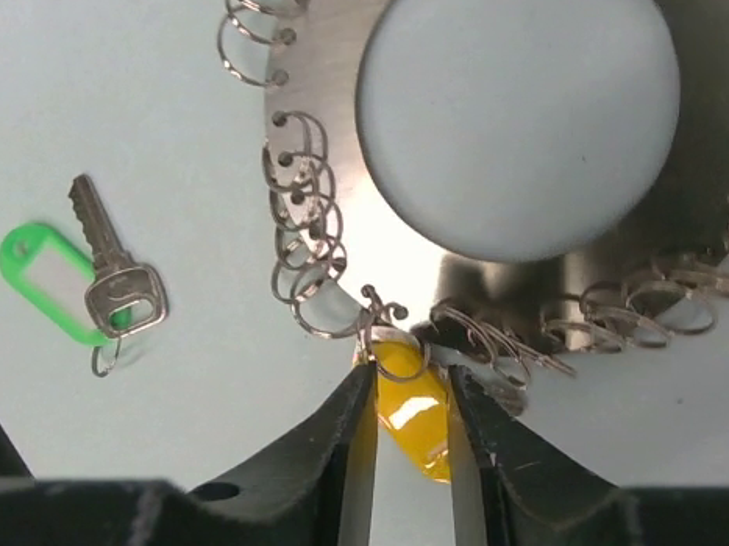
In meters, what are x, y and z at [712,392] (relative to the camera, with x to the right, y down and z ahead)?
(0.097, 0.033, 0.161)

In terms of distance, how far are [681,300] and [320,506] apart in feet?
0.426

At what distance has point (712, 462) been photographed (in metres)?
0.162

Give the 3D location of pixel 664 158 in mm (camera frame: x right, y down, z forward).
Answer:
(81, -31, 160)

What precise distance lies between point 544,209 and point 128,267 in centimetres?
13.0

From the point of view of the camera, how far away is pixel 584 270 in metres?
0.166

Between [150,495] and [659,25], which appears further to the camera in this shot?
[659,25]

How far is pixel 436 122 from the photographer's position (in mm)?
175

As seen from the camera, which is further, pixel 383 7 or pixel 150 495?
pixel 383 7

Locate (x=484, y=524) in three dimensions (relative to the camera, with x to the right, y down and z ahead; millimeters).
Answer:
(14, 30, 71)

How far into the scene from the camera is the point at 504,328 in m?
0.172

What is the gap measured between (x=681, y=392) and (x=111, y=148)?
0.614 feet

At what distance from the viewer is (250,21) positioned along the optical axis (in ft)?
0.610

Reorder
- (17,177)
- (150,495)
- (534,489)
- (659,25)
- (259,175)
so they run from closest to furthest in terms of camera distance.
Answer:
(150,495), (534,489), (659,25), (259,175), (17,177)

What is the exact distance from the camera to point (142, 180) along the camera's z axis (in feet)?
0.654

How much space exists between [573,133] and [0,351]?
0.202 m

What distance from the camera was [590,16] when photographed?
0.162 metres

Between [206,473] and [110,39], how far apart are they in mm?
141

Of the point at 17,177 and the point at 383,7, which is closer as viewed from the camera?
the point at 383,7

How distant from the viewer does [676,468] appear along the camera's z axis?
165 mm

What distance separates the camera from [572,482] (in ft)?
0.244

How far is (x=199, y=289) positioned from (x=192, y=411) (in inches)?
1.59

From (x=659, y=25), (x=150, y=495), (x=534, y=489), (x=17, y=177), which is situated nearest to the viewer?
(x=150, y=495)
